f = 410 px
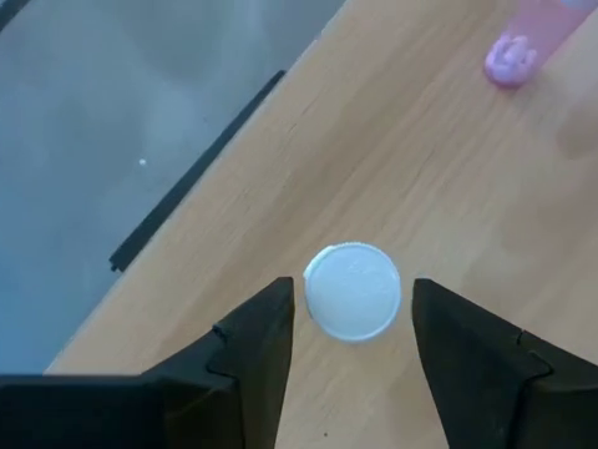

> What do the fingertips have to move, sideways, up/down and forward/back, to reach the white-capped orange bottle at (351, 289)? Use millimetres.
left by 3 mm, up by 4 mm, back by 2 mm
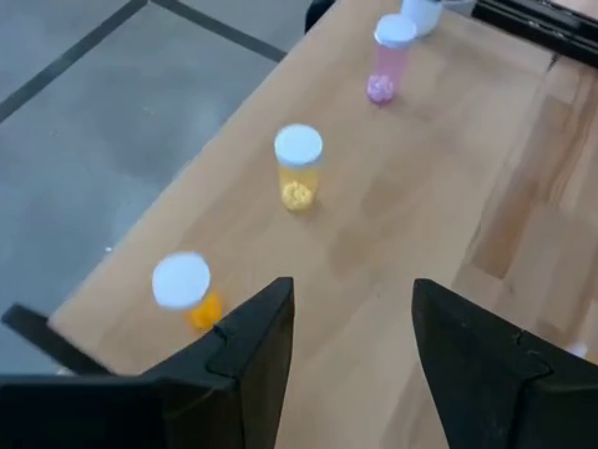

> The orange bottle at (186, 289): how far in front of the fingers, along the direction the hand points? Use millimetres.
65 mm
